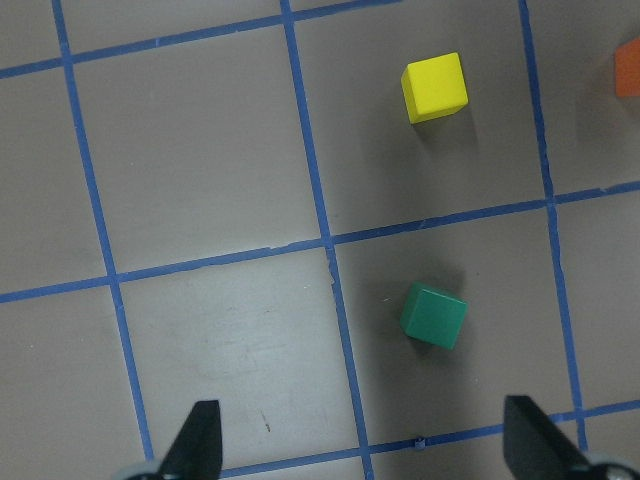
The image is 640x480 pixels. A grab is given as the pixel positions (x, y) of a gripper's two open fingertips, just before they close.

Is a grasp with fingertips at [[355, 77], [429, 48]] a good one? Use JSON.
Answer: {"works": false, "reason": "slips"}

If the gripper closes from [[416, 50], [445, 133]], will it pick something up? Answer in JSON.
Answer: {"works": true}

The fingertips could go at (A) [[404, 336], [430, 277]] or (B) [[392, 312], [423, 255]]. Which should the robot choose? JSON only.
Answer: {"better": "A", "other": "slips"}

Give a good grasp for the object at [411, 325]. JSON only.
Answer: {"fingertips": [[391, 299], [469, 319]]}

